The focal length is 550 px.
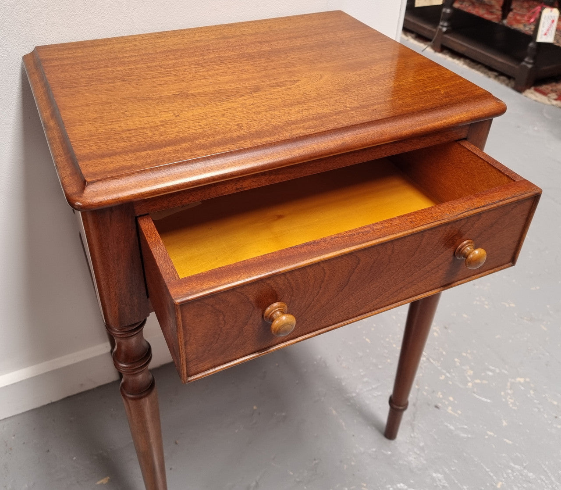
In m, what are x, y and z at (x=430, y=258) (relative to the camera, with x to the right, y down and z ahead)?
(0.16, 0.01, 0.58)

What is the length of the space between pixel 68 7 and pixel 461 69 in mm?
1946

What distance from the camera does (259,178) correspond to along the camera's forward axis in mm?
555

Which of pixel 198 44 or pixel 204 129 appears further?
pixel 198 44

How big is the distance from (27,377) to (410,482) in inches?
27.5

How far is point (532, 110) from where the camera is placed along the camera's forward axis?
6.63ft

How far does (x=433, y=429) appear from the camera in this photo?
101cm

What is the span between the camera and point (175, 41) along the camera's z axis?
0.76 meters

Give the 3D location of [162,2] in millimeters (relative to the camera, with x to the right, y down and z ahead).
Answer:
(-168, -345, 779)

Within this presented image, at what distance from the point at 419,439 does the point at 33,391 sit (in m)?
0.71

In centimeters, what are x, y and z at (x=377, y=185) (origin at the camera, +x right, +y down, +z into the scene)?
(13, -8, 72)

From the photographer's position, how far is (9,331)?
0.94 meters

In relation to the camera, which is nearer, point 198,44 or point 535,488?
point 198,44

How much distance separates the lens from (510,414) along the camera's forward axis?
103 cm

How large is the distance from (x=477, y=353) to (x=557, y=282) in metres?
0.34

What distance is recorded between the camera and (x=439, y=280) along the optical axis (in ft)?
2.01

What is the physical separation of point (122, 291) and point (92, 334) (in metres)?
0.51

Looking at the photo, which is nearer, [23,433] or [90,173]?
[90,173]

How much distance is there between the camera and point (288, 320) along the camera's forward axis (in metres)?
0.50

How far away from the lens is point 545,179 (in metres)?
1.65

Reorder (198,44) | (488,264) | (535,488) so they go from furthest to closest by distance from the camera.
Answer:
(535,488), (198,44), (488,264)

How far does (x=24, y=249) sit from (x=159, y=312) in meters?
0.43

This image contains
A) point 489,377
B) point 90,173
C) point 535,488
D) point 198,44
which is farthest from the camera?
point 489,377
